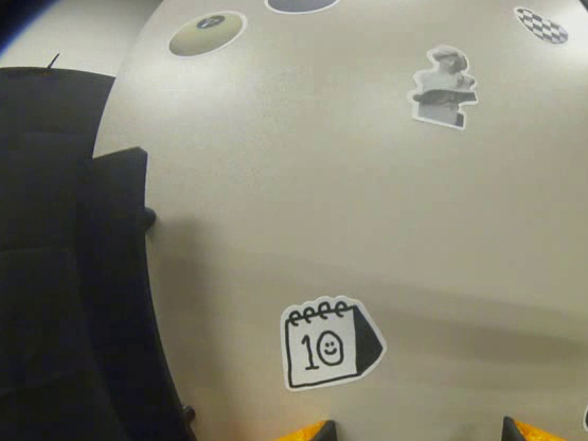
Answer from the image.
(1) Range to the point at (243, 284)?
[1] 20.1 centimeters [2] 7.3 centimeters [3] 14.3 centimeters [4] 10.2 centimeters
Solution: 3
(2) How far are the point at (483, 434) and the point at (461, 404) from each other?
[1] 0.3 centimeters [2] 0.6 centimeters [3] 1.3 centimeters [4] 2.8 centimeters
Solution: 4
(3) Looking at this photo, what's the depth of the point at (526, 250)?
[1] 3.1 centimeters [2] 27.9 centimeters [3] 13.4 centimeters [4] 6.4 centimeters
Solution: 3
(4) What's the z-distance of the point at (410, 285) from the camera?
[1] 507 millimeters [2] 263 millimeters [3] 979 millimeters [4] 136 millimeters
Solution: 4
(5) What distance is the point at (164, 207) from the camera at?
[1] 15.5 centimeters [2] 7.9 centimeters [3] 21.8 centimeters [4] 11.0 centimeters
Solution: 1
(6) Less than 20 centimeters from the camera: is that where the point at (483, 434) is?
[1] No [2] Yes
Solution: 2
